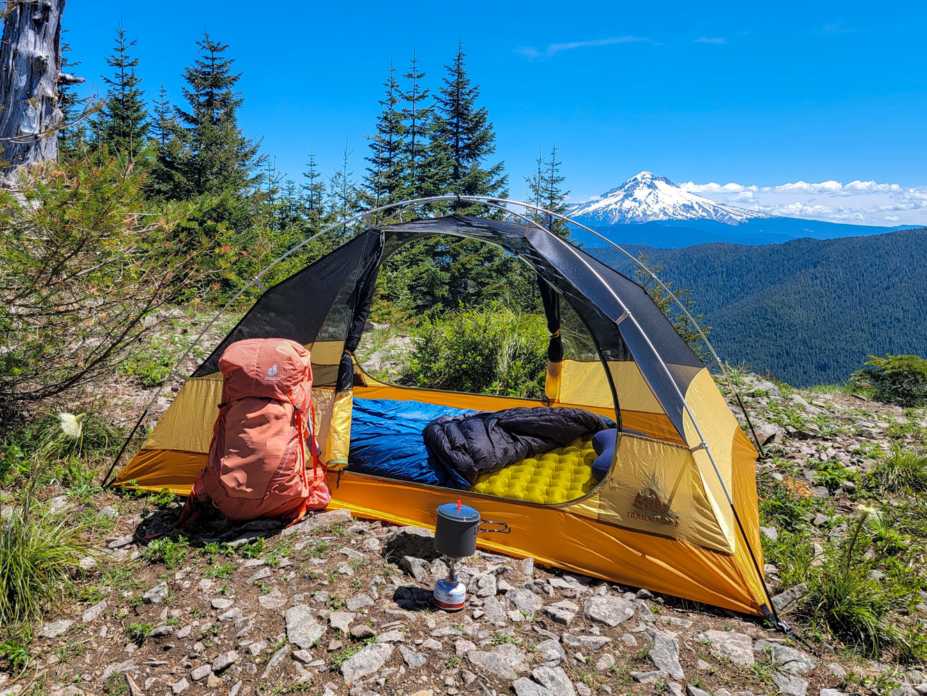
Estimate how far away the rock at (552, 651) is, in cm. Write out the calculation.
Edges: (535, 650), (564, 650)
Real span ≈ 15.1 cm
Apparent span = 564 - 535 = 29 px
Focal length ≈ 530 px
Distance from the camera = focal length · real span / apparent span = 530 · 15.1 / 29 = 276.0 cm
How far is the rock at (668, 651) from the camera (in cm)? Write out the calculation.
Edges: (649, 628), (682, 678)
Real span ≈ 31.2 cm
Apparent span = √((682 - 649)² + (678 - 628)²) = 60 px
Distance from the camera = focal length · real span / apparent span = 530 · 31.2 / 60 = 275.6 cm
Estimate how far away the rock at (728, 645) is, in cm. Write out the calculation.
Edges: (701, 638), (753, 650)
Real span ≈ 28.7 cm
Apparent span = √((753 - 701)² + (650 - 638)²) = 53 px
Distance from the camera = focal length · real span / apparent span = 530 · 28.7 / 53 = 287.0 cm
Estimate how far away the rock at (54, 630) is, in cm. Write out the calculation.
Edges: (39, 635), (73, 622)
Real span ≈ 19.7 cm
Apparent span = √((73 - 39)² + (635 - 622)²) = 36 px
Distance from the camera = focal length · real span / apparent span = 530 · 19.7 / 36 = 290.0 cm
